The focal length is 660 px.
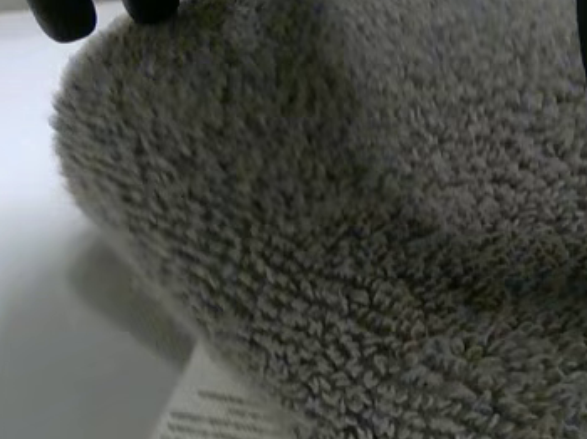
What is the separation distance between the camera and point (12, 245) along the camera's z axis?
0.276 m

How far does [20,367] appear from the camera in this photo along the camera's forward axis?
22.0 centimetres

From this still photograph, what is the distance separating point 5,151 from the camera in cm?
34.2

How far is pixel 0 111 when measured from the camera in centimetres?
38.2
